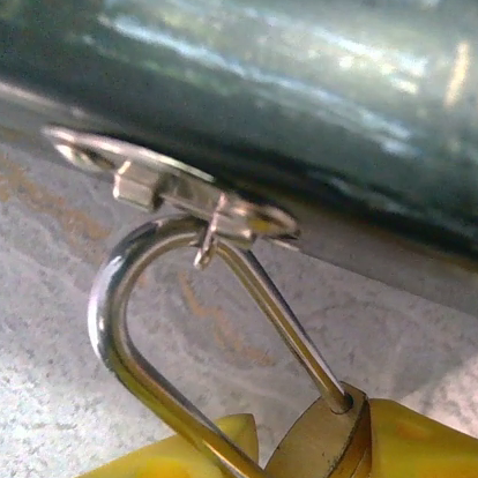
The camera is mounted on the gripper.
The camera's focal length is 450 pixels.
Which of the metal hasp near x=173, y=186 or the padlock near x=323, y=457 has the larger y coordinate if y increases downward in the image?

the padlock

To guide a person at the camera from the padlock near x=323, y=457 to the metal hasp near x=173, y=186, do I say go left or right?

left

If the wrist rolled 180 degrees so the camera is upside down, would the metal hasp near x=173, y=186 show up to the right or left of the padlock near x=323, y=457?

right

If something moved straight from the lens to each object at the same pace, which trip, to the metal hasp near x=173, y=186 or the padlock near x=323, y=457, would be quicker?

the metal hasp

